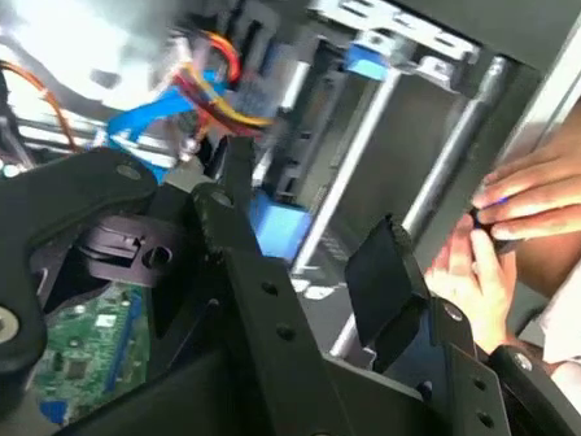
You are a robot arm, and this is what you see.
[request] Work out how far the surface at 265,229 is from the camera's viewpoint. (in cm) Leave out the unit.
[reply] 23.2
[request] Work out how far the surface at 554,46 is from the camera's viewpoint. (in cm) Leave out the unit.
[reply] 22.4
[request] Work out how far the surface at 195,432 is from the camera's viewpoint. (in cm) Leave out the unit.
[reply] 6.5
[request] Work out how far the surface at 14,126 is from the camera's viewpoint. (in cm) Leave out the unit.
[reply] 23.7
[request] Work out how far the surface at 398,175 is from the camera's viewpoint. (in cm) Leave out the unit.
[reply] 27.9
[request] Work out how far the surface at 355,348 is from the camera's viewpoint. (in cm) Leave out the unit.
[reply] 28.3
